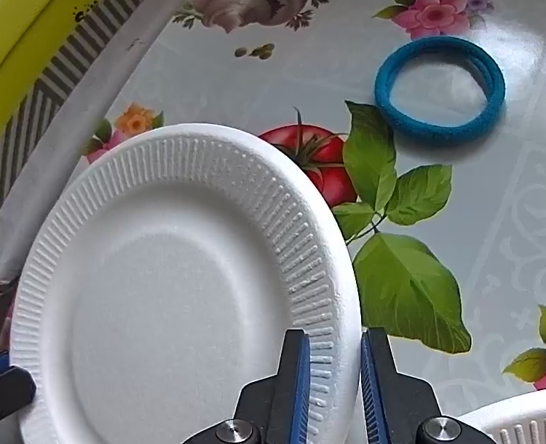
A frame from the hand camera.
Query: Is it the surface at <456, 439> or the surface at <419, 12> that's farther from the camera?
Result: The surface at <419, 12>.
Query: checking depth order, the surface at <294, 283> or the surface at <224, 240> nearer the camera?
Result: The surface at <294, 283>.
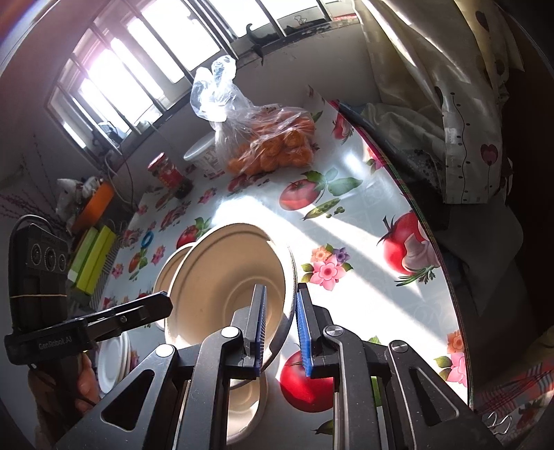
Query: Is it the surface at <294, 234> or the surface at <280, 180> that's farther from the camera?
Result: The surface at <280, 180>.
Query: checking depth order, the surface at <246, 263> or the surface at <328, 154> nearer the camera?
Result: The surface at <246, 263>.
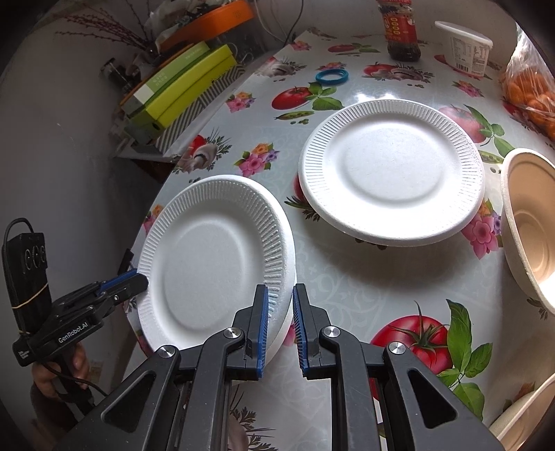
Query: Is it the surface at <376, 178> or the surface at <303, 201> that's farther from the camera?
Result: The surface at <303, 201>.
Query: checking depth order, the surface at <304, 256> or the surface at <417, 366> nearer the camera?
Result: The surface at <417, 366>.
